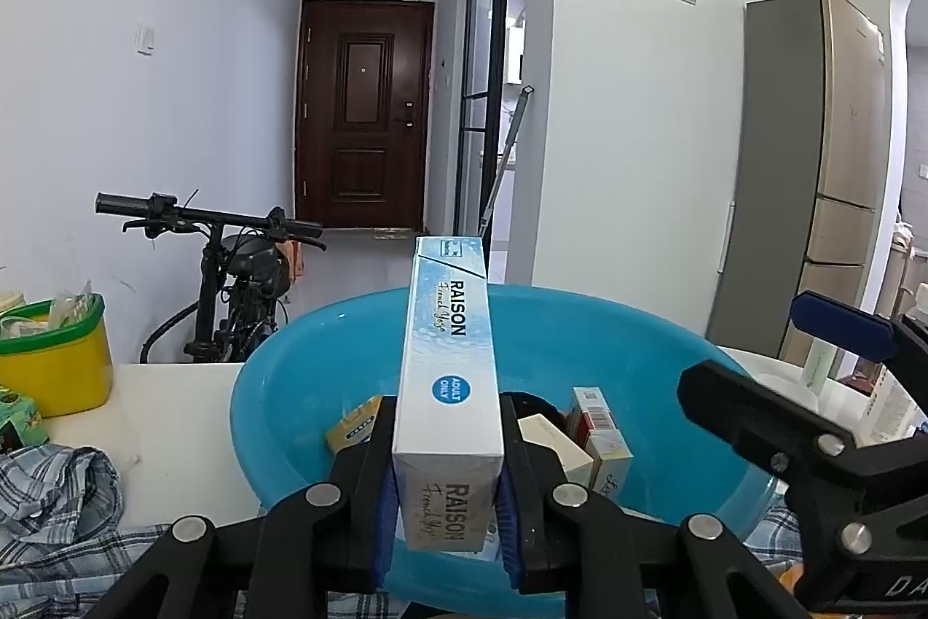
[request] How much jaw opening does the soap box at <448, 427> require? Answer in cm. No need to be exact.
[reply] 2
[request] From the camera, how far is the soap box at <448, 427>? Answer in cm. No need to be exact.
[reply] 9
